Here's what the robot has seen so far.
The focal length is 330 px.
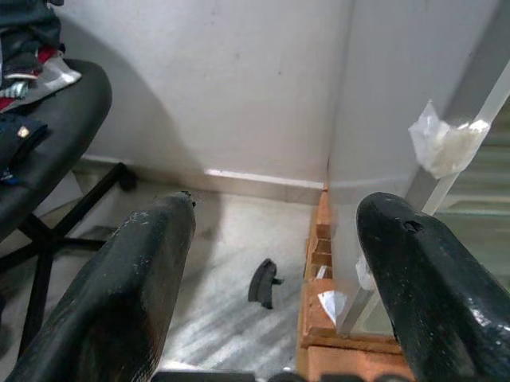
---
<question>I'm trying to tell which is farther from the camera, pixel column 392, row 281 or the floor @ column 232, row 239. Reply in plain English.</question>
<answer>The floor @ column 232, row 239.</answer>
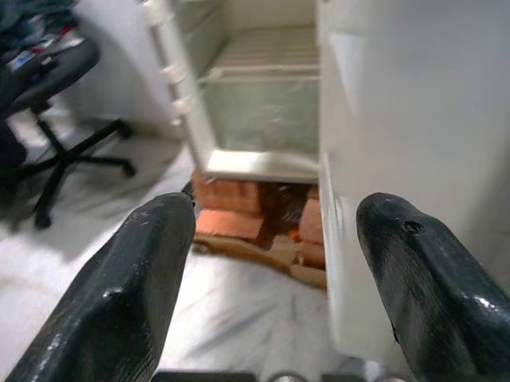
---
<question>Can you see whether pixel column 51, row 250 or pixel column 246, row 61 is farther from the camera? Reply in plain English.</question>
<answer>Farther: pixel column 51, row 250</answer>
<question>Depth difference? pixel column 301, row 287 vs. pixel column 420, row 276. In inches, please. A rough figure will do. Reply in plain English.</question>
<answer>I'd say 31 inches.</answer>
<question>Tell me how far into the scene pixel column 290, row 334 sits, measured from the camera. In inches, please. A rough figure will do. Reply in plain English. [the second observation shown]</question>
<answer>About 31 inches.</answer>
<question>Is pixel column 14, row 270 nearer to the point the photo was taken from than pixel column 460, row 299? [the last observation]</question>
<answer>no</answer>
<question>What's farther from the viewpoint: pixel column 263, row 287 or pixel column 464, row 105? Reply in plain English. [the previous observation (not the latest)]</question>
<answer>Pixel column 263, row 287 is further away.</answer>
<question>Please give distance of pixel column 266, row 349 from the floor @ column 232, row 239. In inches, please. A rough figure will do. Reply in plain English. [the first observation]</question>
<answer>About 12 inches.</answer>
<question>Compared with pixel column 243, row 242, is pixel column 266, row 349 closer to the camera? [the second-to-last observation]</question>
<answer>yes</answer>
